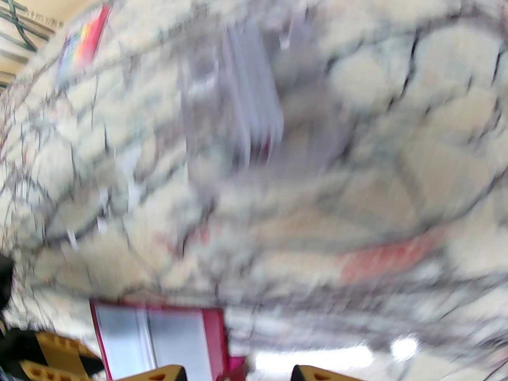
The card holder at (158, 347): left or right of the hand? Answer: Left.
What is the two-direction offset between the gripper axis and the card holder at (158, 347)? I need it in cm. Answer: Left by 7.7 centimeters, then down by 12.2 centimeters.
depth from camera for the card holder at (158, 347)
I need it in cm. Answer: 22.4 centimeters.
